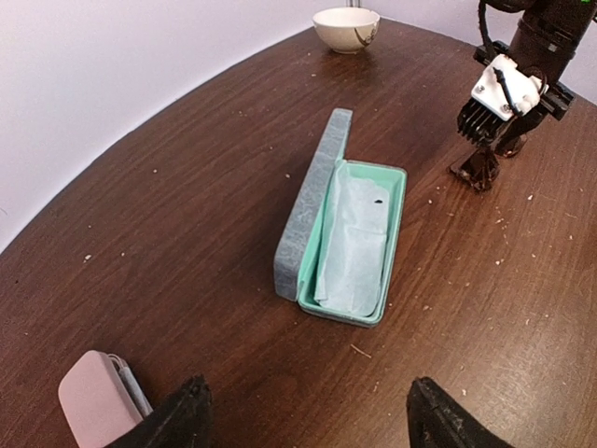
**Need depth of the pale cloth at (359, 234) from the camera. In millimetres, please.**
278 millimetres.

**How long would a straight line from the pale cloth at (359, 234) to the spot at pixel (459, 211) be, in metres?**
0.107 metres.

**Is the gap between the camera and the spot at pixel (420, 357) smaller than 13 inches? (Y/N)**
Y.

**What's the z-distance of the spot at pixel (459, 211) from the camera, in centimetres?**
28.6 centimetres.

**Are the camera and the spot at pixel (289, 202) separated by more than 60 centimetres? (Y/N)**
N.

